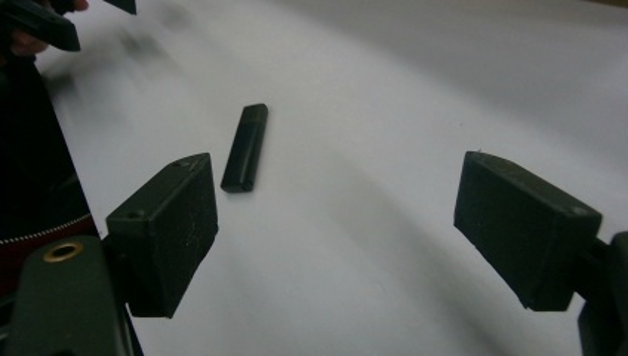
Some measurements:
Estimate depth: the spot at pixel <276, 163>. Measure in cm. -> roughly 18.5 cm
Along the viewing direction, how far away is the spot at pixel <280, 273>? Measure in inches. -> roughly 5.8 in
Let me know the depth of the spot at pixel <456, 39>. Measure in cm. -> roughly 18.9 cm
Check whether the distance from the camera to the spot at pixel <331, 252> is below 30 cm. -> yes
